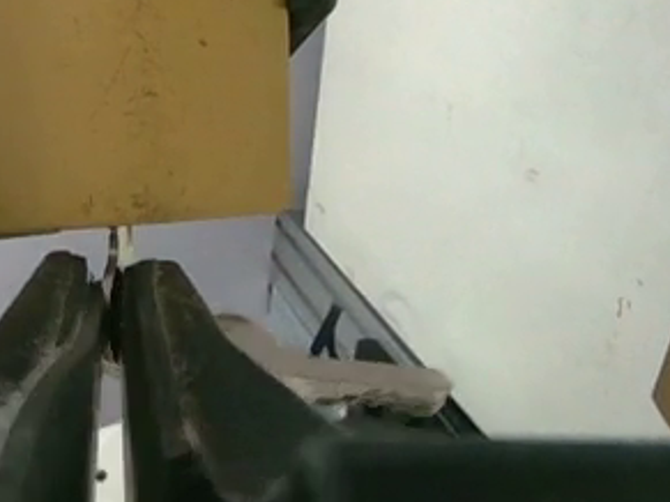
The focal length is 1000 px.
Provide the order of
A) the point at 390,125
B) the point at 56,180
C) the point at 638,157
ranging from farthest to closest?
1. the point at 390,125
2. the point at 638,157
3. the point at 56,180

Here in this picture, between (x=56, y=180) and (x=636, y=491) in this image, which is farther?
(x=56, y=180)

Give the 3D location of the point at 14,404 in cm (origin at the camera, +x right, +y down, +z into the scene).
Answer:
(-2.7, 1.3, 8.4)

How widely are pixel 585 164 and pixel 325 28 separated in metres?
0.345

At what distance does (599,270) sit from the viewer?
0.449 m

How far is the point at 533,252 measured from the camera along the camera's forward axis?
49.5cm

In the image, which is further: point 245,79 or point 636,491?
point 245,79

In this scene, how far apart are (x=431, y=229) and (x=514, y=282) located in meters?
0.091

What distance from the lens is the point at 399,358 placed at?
0.631 meters

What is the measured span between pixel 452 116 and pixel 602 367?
0.171 m

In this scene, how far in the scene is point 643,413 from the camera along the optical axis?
16.83 inches

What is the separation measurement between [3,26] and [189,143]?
3.3 cm

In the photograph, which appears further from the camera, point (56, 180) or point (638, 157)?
point (638, 157)

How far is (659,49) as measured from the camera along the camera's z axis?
408 mm

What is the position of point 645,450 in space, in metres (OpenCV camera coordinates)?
(0.010, 0.007, 0.038)

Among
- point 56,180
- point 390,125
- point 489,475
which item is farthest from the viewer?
point 390,125

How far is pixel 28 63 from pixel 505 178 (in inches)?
15.92

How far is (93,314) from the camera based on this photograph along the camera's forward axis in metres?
0.120

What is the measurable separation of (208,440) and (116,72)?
75 mm

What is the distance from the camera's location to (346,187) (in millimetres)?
709

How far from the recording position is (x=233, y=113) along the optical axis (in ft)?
0.490

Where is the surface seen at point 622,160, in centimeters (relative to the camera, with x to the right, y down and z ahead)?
(11.3, -3.8, 43.0)

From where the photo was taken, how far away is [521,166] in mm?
500
